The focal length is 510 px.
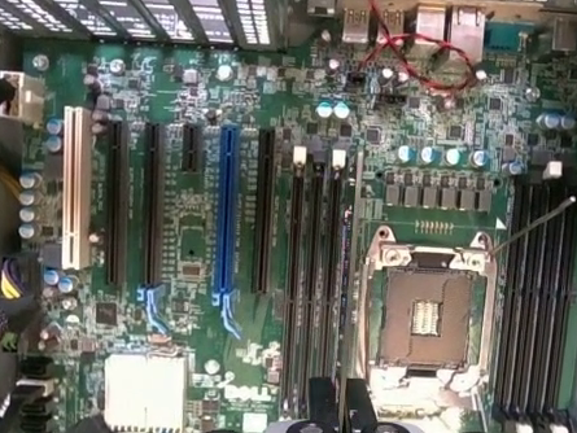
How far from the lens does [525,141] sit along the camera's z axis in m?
0.29

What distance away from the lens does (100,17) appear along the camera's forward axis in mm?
251

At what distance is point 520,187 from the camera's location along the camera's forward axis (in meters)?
0.28

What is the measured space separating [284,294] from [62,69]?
0.572 ft

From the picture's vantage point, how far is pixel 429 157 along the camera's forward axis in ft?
0.91

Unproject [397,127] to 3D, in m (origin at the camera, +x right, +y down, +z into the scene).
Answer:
(0.061, -0.049, 0.286)

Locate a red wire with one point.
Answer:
(390, 42)

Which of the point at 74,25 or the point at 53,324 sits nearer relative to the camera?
the point at 74,25

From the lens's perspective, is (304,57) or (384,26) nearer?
(384,26)

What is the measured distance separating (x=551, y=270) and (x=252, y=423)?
0.638 feet

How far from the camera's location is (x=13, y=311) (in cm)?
22.2

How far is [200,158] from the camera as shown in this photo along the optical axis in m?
0.28

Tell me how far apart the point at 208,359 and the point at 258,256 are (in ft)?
0.23

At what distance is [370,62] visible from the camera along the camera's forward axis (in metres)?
0.28

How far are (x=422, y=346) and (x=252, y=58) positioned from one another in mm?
188

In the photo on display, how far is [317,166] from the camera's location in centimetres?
27.8

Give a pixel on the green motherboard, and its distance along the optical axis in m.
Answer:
(183, 258), 0.289 m

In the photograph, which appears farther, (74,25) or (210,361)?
(210,361)

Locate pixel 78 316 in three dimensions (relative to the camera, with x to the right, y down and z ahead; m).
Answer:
(-0.120, 0.058, 0.290)
